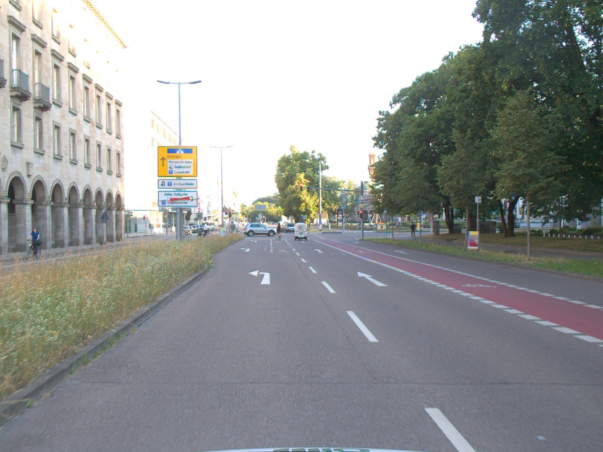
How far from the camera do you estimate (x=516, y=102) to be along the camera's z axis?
26.3 m

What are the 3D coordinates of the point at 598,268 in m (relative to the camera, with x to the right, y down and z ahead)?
(9.53, 1.31, 19.73)

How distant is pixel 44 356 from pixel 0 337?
2.22 ft

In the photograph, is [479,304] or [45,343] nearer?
[45,343]

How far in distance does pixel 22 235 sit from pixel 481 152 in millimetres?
31560

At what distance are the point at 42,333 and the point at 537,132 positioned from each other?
2449 centimetres

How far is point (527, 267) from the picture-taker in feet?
73.2

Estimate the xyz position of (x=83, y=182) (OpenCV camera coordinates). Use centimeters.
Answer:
(-1841, -349, 5098)

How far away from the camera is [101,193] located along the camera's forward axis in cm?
5684

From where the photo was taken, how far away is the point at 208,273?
715 inches

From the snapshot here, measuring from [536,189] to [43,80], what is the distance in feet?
108

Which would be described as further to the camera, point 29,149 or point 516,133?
point 29,149

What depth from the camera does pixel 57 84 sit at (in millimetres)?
45570

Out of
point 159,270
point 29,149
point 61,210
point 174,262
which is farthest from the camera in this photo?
point 61,210

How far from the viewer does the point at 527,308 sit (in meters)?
11.4

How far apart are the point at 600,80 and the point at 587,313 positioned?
2758cm

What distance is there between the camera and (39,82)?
41905 mm

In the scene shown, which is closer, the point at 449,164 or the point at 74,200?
the point at 449,164

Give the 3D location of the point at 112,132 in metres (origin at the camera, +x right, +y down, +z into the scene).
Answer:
(-18.87, -8.97, 60.39)

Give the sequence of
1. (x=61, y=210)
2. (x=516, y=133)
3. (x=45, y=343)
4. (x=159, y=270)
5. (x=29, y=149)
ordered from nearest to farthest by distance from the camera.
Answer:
1. (x=45, y=343)
2. (x=159, y=270)
3. (x=516, y=133)
4. (x=29, y=149)
5. (x=61, y=210)

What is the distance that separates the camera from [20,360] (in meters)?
5.34

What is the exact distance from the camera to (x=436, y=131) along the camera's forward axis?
44.5 m

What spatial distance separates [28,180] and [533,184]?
1211 inches
